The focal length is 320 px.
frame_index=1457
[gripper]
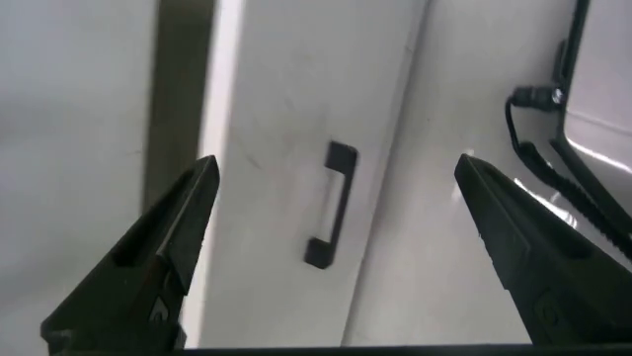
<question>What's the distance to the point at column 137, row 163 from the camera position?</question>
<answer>Roughly 20.5 cm from the viewpoint.</answer>
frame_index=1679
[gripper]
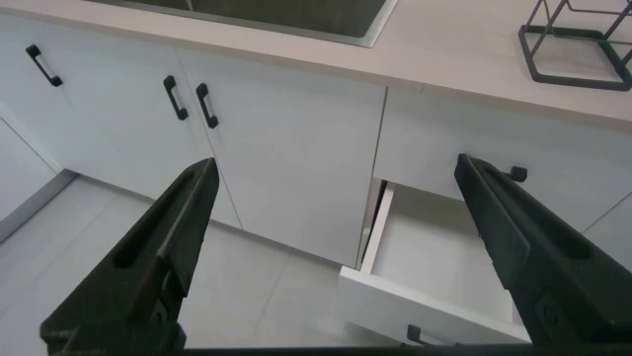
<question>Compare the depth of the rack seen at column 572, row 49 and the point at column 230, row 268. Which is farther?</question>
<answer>The point at column 230, row 268 is farther.</answer>
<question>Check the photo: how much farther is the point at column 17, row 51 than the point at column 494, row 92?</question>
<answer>Around 34.5 cm deeper.</answer>
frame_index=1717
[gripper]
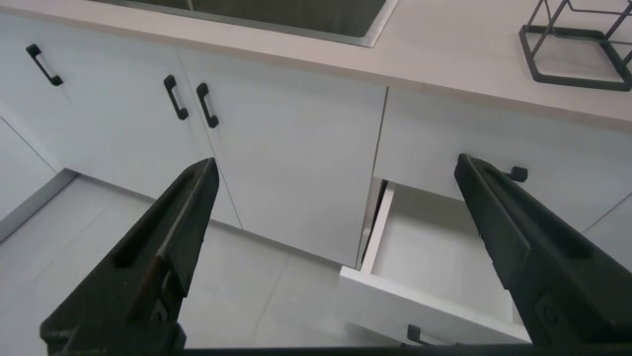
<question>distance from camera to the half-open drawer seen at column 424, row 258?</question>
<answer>70.1 cm or so.</answer>
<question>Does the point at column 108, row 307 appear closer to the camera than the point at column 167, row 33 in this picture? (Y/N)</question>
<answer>Y</answer>
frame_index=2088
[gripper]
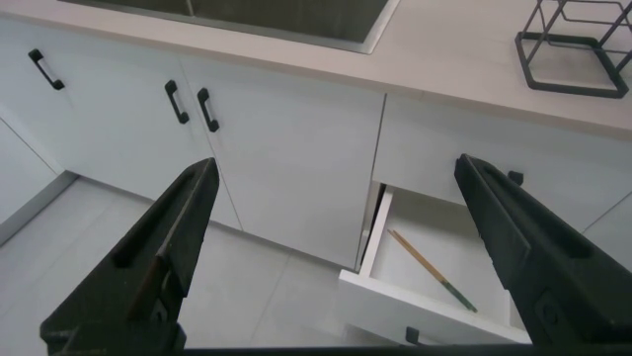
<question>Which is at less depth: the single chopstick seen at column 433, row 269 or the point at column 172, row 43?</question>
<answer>I'd say the point at column 172, row 43.</answer>
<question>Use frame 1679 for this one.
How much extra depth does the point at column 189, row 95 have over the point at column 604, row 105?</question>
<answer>Looks like 24.4 cm.</answer>
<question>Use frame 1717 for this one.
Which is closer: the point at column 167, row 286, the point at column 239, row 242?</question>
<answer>The point at column 167, row 286, it seems.</answer>
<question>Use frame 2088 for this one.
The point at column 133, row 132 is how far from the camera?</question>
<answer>Maybe 82.3 cm.</answer>
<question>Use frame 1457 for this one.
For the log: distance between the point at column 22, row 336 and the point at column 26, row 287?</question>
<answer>Just about 2.6 cm.</answer>
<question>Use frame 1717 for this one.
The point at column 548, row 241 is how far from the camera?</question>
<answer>The point at column 548, row 241 sits about 8.6 cm away.</answer>
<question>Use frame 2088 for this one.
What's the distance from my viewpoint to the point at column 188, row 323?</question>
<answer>Roughly 97.4 cm.</answer>
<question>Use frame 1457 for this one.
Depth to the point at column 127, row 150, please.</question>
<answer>The camera is 19.7 cm from the point at column 127, row 150.</answer>
